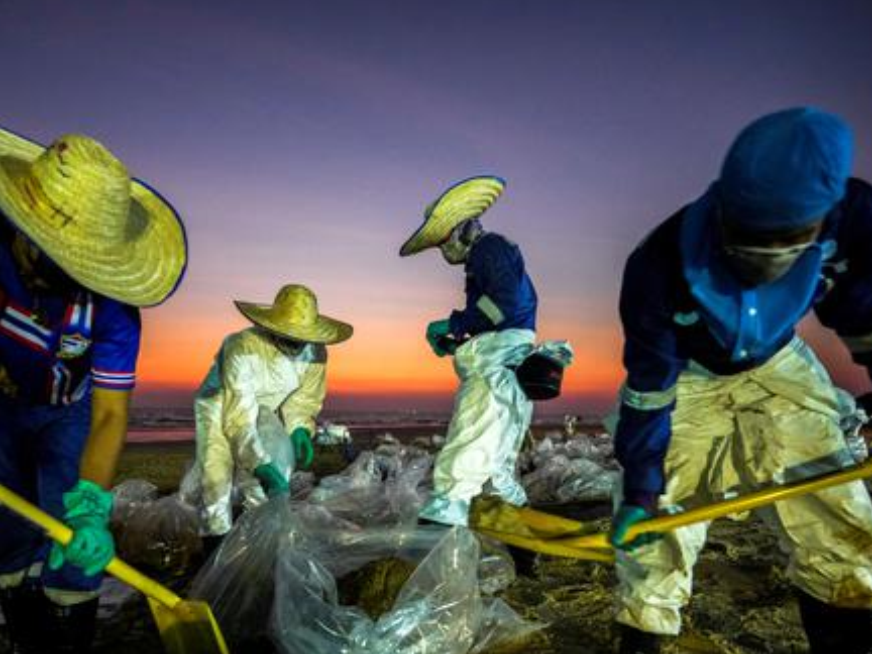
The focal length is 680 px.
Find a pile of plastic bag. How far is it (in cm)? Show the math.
Pixel: (338, 632)
Edges: (200, 576), (535, 624)
Size in pixels = √((535 - 200)² + (624 - 576)²) = 338 px
Physical size ≈ 79.7 cm
Distance = focal length · physical size / size in pixels = 680 · 79.7 / 338 = 160.3 cm
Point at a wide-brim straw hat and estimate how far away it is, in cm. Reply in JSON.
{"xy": [79, 208], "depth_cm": 133.9}
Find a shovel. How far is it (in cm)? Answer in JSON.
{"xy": [600, 546], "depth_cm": 147.2}
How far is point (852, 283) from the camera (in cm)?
136.0
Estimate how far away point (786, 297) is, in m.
1.278
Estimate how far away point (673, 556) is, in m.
1.430
